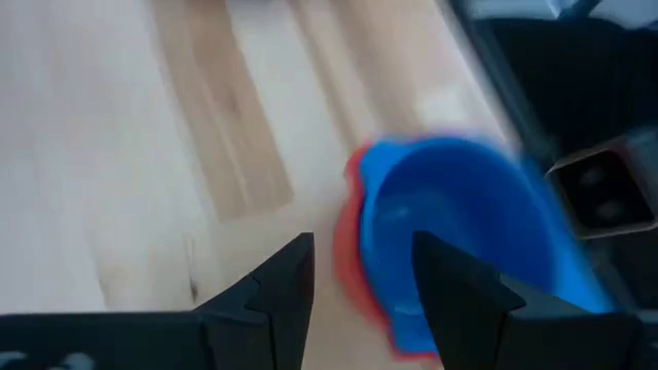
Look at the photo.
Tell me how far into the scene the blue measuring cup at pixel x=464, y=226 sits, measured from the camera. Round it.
0.16 m
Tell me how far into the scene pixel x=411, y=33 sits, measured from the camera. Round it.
0.21 m
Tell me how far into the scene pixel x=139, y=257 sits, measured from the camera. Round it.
0.14 m
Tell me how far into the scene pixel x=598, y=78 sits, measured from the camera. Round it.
0.24 m
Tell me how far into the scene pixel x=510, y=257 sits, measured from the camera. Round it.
0.15 m
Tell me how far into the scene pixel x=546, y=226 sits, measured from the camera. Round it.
0.14 m
